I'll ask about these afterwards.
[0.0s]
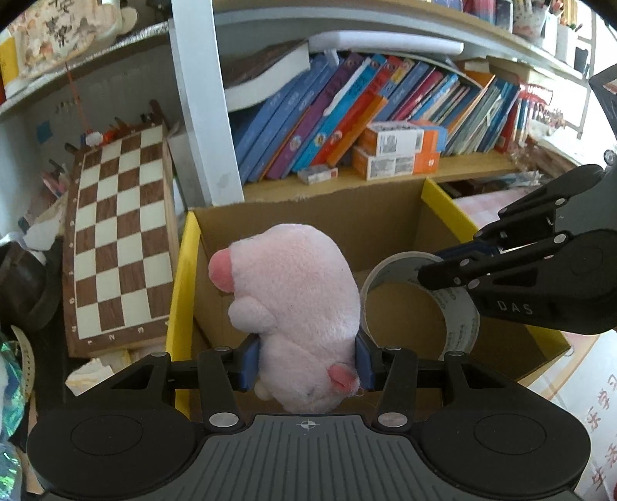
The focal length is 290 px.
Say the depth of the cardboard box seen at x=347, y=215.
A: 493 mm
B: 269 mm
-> B
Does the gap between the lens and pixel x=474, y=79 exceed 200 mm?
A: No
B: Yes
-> B
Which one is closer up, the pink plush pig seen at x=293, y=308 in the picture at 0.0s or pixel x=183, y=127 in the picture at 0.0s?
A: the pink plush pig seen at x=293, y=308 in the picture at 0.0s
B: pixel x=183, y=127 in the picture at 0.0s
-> A
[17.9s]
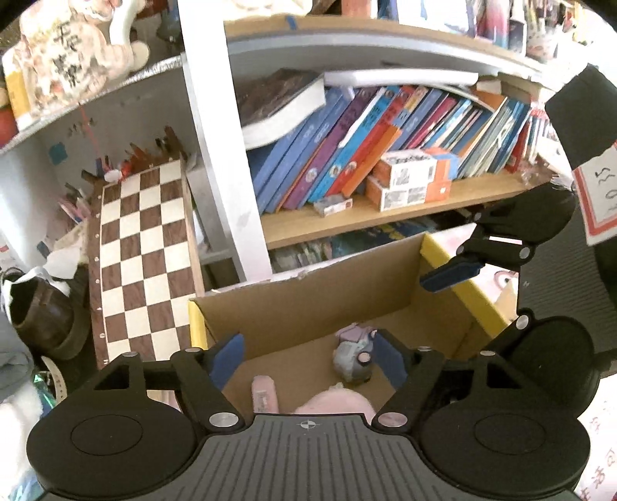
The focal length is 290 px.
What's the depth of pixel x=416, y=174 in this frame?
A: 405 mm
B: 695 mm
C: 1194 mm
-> A
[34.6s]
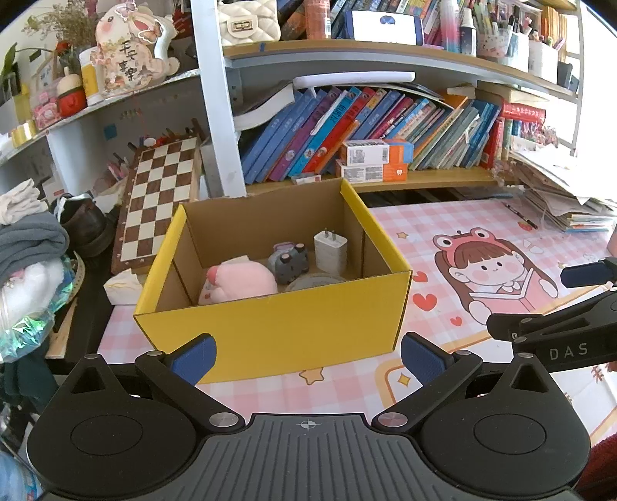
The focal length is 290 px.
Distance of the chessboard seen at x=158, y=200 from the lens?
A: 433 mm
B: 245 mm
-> A
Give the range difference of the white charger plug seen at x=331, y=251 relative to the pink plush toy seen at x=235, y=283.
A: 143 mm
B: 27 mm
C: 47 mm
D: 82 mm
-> D
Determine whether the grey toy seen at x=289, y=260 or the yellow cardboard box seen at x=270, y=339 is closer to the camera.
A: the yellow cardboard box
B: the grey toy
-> A
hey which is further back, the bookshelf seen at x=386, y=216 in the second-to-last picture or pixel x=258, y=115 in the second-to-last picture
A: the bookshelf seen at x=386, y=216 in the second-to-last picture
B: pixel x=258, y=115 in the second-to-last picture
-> A
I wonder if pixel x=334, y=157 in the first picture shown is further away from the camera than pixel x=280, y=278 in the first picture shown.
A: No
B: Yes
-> B
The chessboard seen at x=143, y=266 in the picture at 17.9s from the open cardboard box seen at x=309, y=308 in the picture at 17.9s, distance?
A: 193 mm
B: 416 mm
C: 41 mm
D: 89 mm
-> A
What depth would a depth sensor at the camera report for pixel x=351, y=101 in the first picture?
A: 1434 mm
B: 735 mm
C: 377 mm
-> C
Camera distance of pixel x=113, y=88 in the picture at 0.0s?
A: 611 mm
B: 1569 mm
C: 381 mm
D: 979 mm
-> C
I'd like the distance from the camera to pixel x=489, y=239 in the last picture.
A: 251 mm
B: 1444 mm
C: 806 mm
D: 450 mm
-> D
